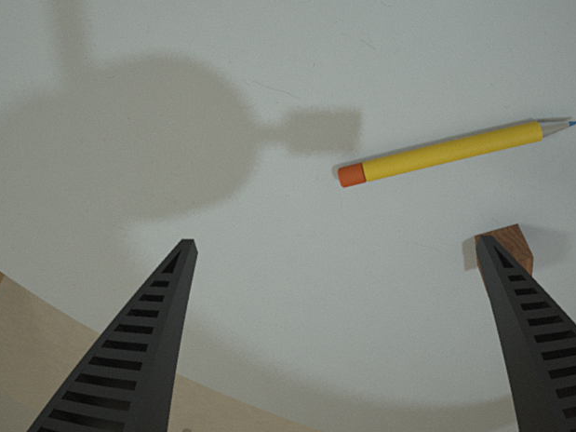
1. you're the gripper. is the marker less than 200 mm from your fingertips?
yes
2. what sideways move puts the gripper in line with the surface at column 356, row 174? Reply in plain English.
Should be 14 mm to the right.
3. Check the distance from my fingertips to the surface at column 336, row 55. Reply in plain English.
Around 103 mm, I'd say.
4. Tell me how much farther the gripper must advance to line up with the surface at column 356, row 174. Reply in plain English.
89 mm from the fingertips.
